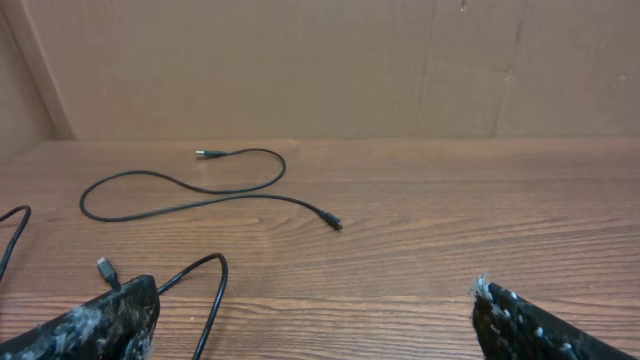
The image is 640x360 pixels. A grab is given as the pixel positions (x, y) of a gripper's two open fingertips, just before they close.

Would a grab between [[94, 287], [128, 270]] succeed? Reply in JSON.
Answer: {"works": true}

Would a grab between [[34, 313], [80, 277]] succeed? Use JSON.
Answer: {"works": false, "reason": "misses"}

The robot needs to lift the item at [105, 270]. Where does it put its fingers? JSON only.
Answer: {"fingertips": [[91, 283], [126, 266]]}

